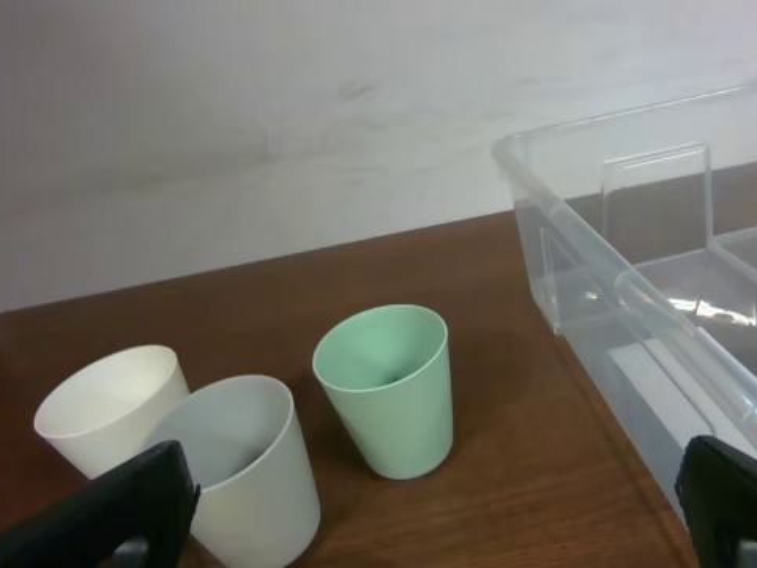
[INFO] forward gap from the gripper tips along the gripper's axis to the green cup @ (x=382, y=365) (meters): 0.210
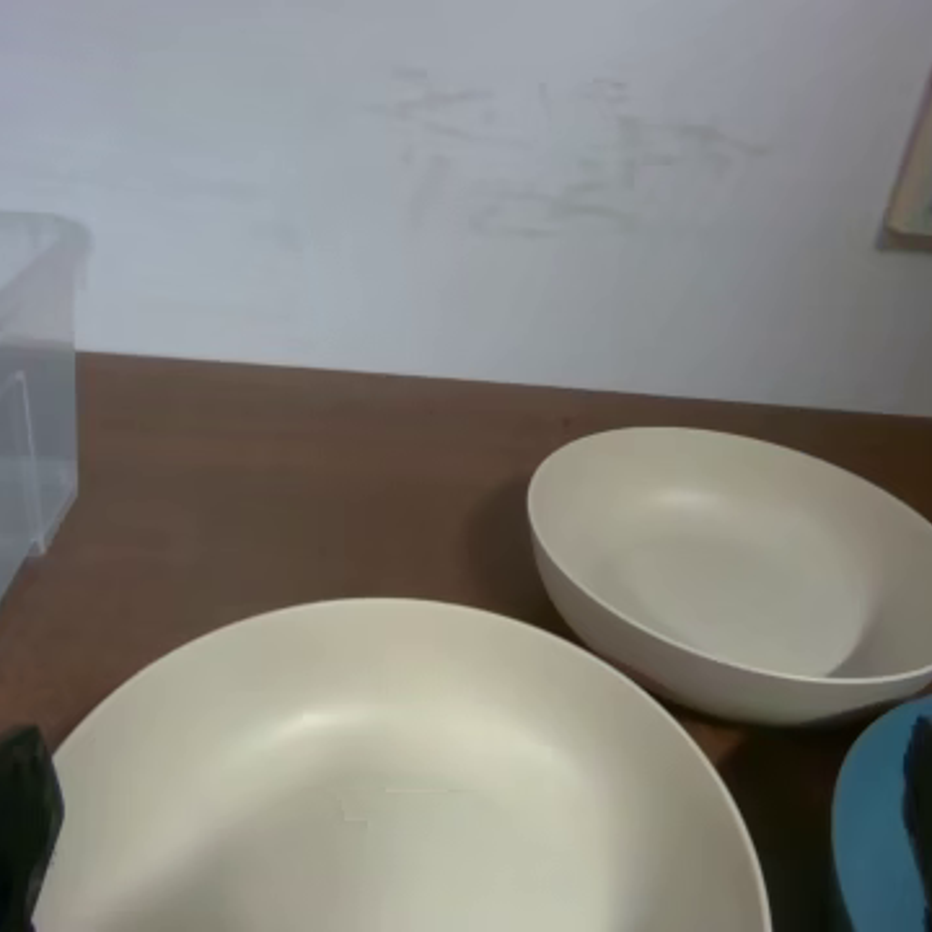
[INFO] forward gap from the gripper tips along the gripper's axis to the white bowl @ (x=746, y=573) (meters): 0.307
